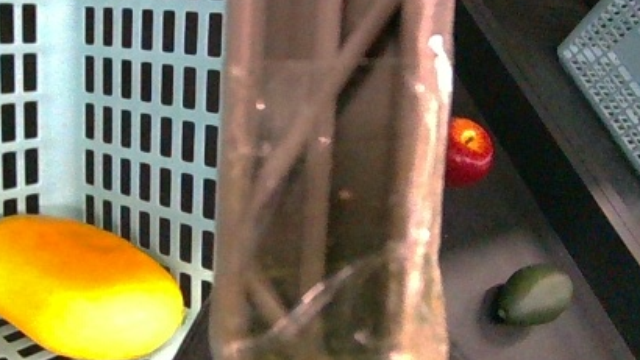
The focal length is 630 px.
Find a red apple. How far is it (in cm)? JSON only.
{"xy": [469, 142], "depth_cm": 71.0}
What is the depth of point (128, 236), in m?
0.35
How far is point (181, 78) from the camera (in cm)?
30.4
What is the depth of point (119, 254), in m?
0.32
